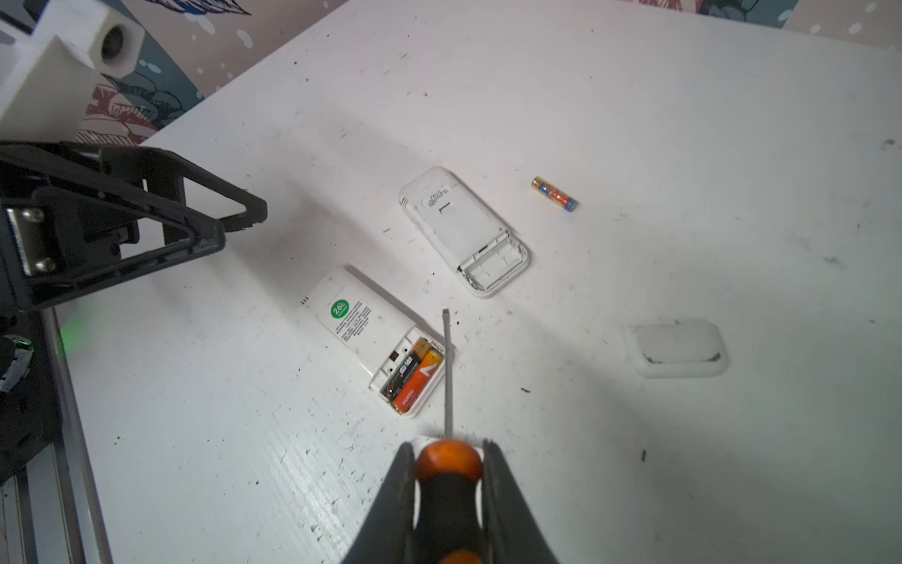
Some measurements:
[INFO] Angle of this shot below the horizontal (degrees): 60
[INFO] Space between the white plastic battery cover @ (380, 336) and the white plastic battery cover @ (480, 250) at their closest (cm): 4.6
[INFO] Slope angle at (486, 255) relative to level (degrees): 34
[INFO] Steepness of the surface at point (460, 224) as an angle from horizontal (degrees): 1
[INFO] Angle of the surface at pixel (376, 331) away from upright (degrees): 89
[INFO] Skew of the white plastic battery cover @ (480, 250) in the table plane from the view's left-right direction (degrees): 54
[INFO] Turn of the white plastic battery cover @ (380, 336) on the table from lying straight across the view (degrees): 43
